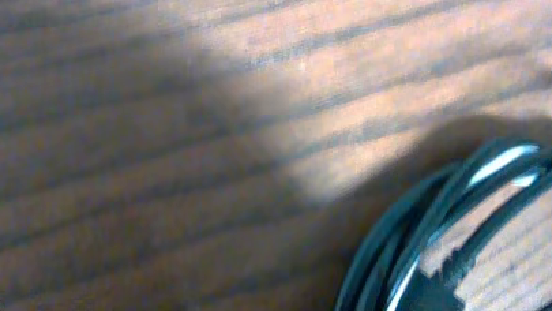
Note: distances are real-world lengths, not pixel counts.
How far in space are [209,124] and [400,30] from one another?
5.9cm

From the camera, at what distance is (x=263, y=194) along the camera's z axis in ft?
0.349

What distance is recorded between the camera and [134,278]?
0.096m

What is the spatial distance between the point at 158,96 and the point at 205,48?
0.016 metres

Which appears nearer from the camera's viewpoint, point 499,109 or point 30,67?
point 30,67

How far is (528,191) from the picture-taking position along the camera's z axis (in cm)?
11.4

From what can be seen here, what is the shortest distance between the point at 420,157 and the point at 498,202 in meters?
0.026

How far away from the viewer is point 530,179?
0.118 m

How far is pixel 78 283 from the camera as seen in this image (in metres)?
0.093

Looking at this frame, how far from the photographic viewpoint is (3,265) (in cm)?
8.9

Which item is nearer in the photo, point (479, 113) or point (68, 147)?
point (68, 147)

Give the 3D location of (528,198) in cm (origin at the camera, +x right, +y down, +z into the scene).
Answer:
(6.7, 1.1, 11.4)

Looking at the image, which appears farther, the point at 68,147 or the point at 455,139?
the point at 455,139

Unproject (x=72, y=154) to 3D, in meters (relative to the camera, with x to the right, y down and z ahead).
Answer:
(-0.043, 0.000, 0.095)

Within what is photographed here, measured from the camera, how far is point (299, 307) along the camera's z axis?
0.349ft

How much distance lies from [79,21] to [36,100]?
0.019 meters

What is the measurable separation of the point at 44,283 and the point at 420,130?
0.322 ft

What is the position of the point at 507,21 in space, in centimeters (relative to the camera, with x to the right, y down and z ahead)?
(7.0, -4.1, 13.4)

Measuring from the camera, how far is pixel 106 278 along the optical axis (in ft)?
0.309

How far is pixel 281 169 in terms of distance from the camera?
4.26 inches

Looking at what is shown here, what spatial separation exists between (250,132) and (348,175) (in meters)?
0.028
